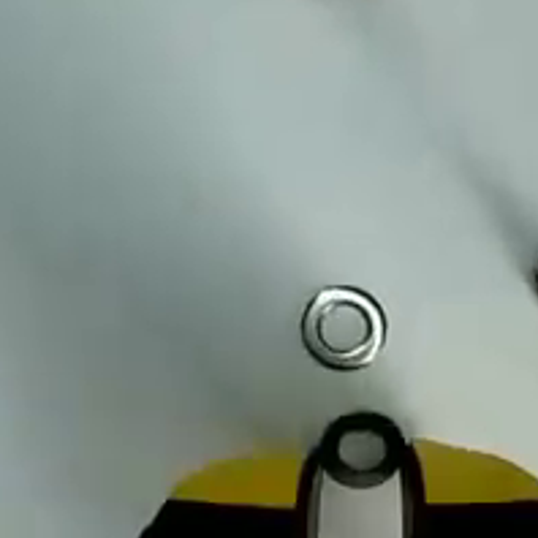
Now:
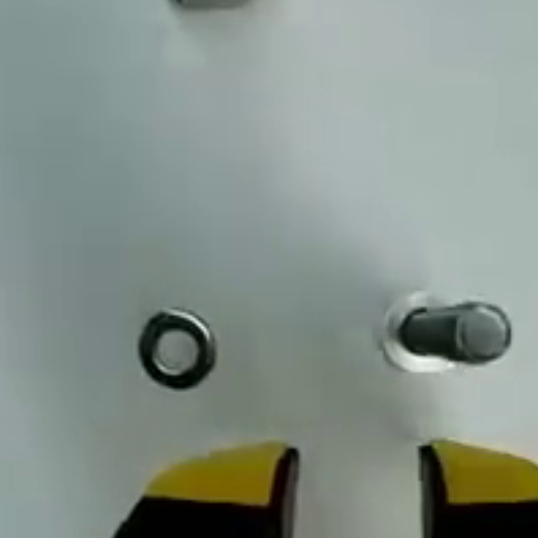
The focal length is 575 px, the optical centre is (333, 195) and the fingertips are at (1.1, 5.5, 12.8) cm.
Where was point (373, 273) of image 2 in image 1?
[523, 228]
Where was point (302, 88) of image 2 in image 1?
[434, 57]
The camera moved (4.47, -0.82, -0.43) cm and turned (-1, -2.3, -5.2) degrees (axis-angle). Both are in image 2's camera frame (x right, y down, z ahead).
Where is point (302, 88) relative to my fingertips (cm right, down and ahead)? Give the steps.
Same point in image 1: (434, 57)
Lens distortion: small
With the camera's turn undone = (434, 57) rotated by (1, 2.3, 5.2) degrees = (471, 56)
Parallax in x = 471 − 302 = 169 px
Pixels from centre = 471 − 333 = 138 px
Depth = (focal length × move right − pixels from centre × move ahead) ÷ parallax = (575 × 4.47 − 138 × (-0.43)) ÷ 169 = (2570.25 − (-59.34)) ÷ 169 = 2629.59 ÷ 169 = 15.6 cm
Right of the camera = (x − centre x) × depth ÷ focal length = (302 − 333) × 15.6 ÷ 575 = -0.8 cm
Down from the camera = (y − centre y) × depth ÷ focal length = (88 − 195) × 15.6 ÷ 575 = -2.9 cm
From the fingertips = (right, down, depth) − fingertips = (-0.8, -2.9, 15.6) − (1.1, 5.5, 12.8) = (-1.9, -8.4, 2.8) cm
Between the fingers? no
